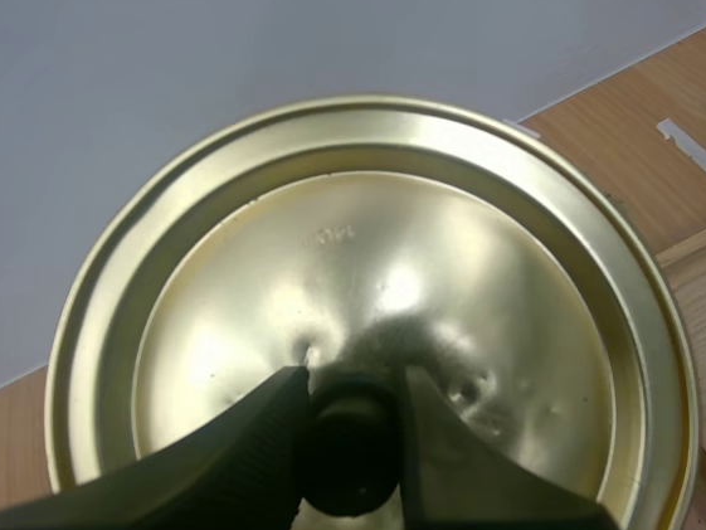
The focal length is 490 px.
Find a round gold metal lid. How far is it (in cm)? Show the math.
Pixel: (364, 233)
Endpoints: (79, 274), (687, 351)
Span in pixels = sqrt((687 - 79)^2 + (351 - 274)^2) = 613 px
Real span: about 16.2 cm
Distance from the camera = focal length * real span / span in pixels = 490 * 16.2 / 613 = 12.9 cm
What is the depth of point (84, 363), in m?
0.132
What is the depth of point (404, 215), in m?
0.138
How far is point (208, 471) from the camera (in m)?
0.071
